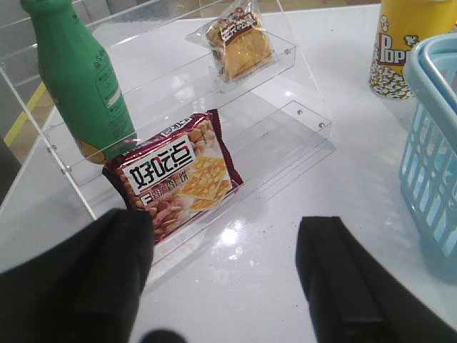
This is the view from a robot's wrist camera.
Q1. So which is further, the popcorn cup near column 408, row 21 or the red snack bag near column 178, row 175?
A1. the popcorn cup

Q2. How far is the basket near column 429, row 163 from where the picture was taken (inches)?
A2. 14.4 in

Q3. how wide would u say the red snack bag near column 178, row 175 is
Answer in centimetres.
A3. 13.5 cm

